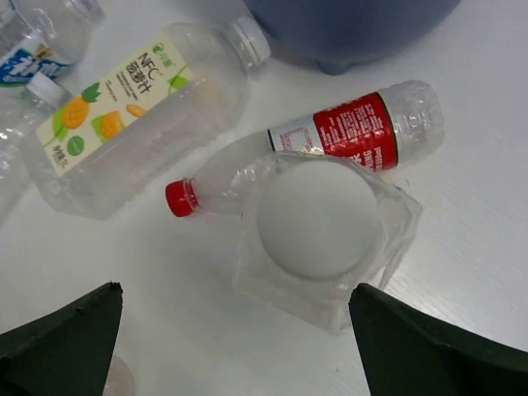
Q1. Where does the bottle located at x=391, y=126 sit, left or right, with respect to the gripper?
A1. Pretty sure it's right.

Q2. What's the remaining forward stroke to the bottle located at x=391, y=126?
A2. Still 16.6 cm.

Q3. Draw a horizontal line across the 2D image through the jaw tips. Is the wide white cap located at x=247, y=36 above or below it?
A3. The wide white cap located at x=247, y=36 appears above the jaw tips in the 2D image.

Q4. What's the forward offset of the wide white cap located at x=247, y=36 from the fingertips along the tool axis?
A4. Approximately 25.0 cm.

